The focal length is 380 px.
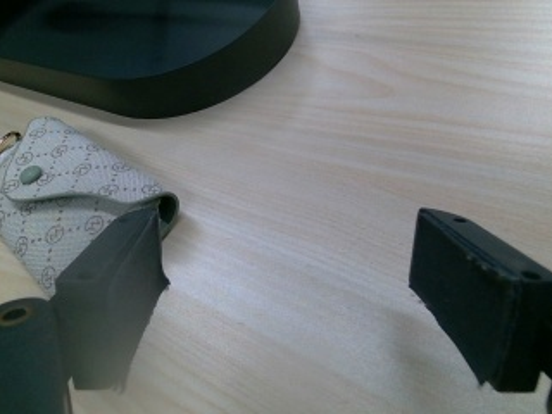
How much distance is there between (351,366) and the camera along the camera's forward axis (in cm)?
12.6

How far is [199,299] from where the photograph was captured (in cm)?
14.9

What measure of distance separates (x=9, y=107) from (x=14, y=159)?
0.110 meters

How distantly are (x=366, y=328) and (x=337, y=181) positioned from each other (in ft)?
0.209

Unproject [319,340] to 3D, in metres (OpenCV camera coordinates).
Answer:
(0.015, 0.047, 0.132)

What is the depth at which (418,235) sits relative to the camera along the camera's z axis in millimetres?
97

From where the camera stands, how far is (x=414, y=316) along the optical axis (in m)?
0.131

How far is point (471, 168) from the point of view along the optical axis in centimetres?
15.7

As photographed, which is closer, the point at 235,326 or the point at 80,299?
the point at 80,299

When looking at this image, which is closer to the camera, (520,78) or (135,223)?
(135,223)

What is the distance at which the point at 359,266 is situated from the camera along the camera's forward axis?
14.4 cm

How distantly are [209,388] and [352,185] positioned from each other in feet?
0.323

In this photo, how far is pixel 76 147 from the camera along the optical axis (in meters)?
0.177

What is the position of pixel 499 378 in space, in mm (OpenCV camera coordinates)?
(42, 32, 72)

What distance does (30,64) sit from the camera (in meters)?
0.224

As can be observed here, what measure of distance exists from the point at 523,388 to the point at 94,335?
0.262ft

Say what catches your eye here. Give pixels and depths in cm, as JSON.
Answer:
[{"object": "pouch", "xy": [62, 202], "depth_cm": 15.8}]

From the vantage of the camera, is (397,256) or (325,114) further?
(325,114)
